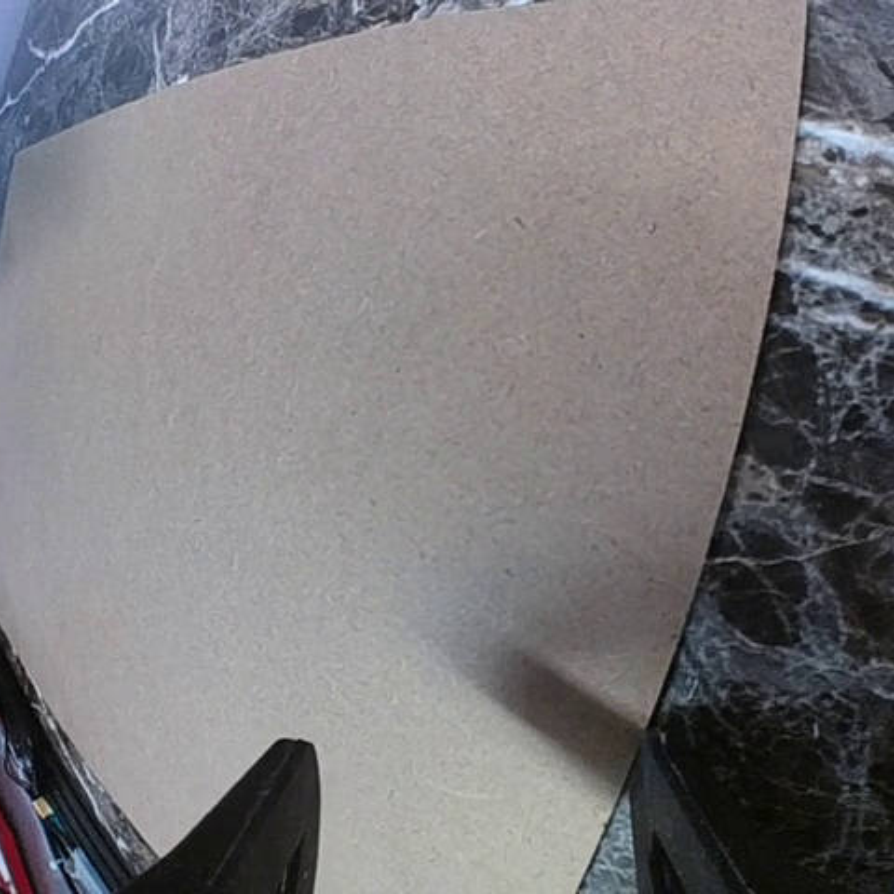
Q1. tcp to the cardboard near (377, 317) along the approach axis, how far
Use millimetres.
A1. 60 mm

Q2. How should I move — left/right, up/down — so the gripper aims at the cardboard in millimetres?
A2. Left: 20 mm, then up: 57 mm

